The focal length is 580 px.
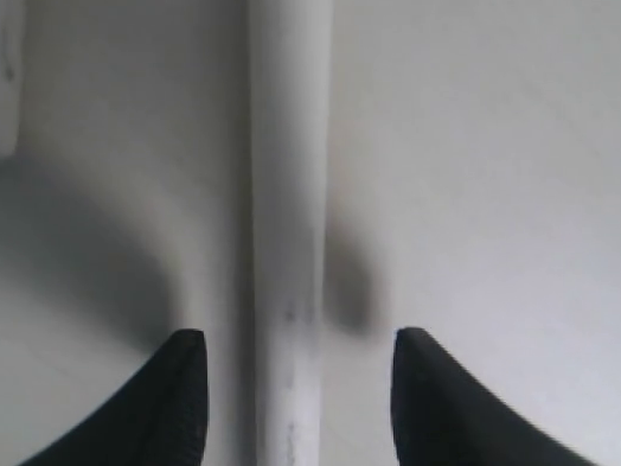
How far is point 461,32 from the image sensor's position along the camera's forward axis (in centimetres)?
10.6

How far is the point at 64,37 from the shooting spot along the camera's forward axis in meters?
0.100

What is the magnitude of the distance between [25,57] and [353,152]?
0.061 metres

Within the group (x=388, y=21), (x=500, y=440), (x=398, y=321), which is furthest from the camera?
(x=398, y=321)

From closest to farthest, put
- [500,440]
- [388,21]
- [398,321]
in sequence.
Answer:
[500,440] < [388,21] < [398,321]

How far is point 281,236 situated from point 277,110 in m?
0.026

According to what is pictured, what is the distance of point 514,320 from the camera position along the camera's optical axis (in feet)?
0.431

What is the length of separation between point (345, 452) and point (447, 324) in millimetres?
40

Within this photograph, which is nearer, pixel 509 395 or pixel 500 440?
pixel 500 440

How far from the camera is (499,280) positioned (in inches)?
5.00

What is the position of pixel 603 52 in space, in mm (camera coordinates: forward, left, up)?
(110, -55, 34)

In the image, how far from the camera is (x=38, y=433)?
131 millimetres

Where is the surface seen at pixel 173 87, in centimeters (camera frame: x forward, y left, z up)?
(10.5, 2.5, 2.7)

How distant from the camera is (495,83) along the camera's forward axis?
110 mm

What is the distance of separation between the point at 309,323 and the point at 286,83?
0.165 ft

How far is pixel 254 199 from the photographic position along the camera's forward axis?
0.114 metres

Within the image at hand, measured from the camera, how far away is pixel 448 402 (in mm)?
89

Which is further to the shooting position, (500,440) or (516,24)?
(516,24)

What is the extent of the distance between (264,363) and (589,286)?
72 millimetres

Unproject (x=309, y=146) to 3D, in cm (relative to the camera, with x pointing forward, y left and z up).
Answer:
(11.1, 0.0, 1.7)

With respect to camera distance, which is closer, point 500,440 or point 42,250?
point 500,440

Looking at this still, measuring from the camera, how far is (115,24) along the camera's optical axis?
0.100 m

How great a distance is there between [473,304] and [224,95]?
69 millimetres
